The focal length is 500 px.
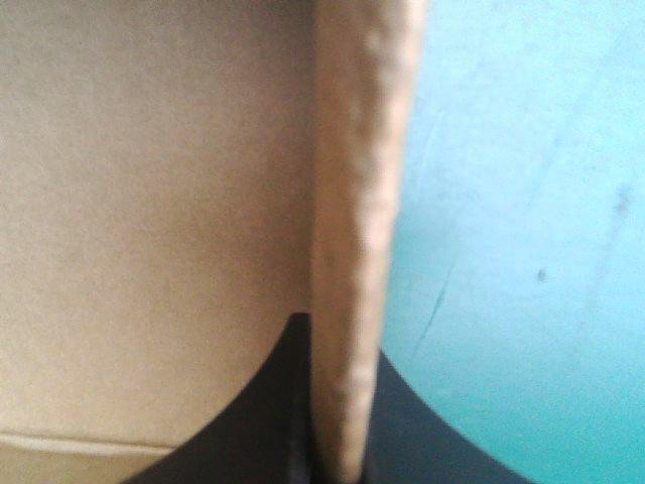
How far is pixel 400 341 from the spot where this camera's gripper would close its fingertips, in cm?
7.2

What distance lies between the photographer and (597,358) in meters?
0.188

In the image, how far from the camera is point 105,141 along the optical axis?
170mm

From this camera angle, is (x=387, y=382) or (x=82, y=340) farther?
(x=82, y=340)

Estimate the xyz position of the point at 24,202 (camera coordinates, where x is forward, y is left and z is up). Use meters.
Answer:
(0.173, 0.102, 0.006)

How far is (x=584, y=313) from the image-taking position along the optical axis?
18.5cm

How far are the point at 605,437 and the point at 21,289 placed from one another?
8.83 inches

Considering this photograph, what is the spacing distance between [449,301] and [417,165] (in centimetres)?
5.2

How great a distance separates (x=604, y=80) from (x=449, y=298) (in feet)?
0.302

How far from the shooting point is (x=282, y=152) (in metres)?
0.175

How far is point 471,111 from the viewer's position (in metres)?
0.174

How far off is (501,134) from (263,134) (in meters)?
0.083

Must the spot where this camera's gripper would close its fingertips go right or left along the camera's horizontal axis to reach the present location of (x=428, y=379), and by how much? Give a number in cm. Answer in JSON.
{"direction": "right", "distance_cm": 3.9}

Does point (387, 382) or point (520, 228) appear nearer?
point (387, 382)

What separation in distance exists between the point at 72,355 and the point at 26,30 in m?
0.114

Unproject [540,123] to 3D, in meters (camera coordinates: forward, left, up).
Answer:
(0.174, -0.076, 0.033)

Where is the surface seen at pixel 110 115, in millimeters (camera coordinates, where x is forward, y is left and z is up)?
(169, 71, 35)

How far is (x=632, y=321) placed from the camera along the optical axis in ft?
0.608

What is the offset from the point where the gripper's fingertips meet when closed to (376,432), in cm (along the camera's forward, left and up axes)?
(-5.0, -0.7, 0.1)

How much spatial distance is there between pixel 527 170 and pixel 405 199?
0.044 m

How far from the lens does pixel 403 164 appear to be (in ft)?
0.579

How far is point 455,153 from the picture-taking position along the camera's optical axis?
0.578ft

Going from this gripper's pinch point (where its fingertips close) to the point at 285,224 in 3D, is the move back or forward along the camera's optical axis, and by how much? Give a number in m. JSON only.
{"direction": "forward", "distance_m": 0.057}

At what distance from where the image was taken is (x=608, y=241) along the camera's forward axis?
18.1 cm
